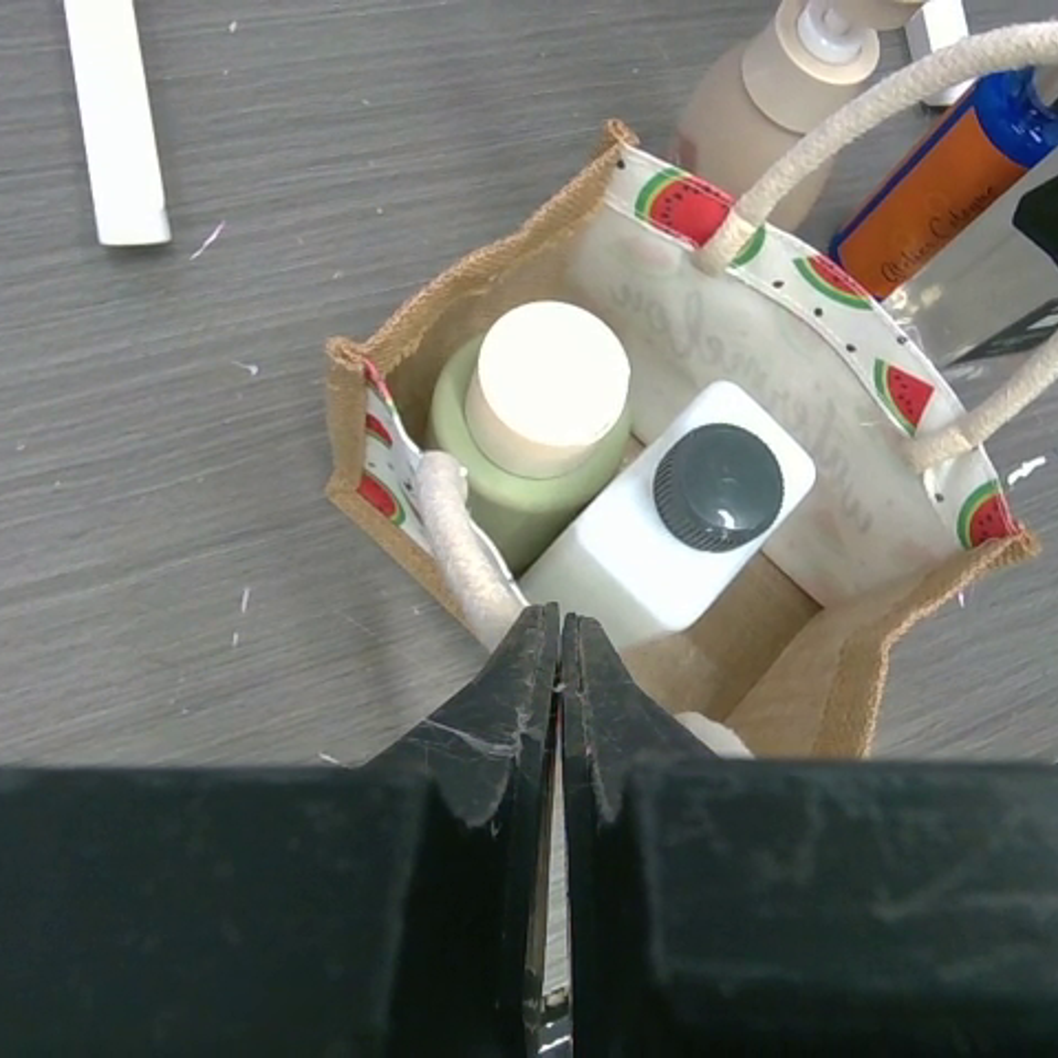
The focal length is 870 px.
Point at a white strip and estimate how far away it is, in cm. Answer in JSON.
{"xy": [115, 111], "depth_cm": 38.7}
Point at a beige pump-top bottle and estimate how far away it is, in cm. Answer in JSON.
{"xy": [785, 78], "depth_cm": 31.0}
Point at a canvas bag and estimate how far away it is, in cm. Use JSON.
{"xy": [792, 673], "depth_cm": 33.6}
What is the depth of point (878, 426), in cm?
33.7
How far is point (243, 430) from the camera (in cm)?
39.1
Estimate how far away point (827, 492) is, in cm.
37.8
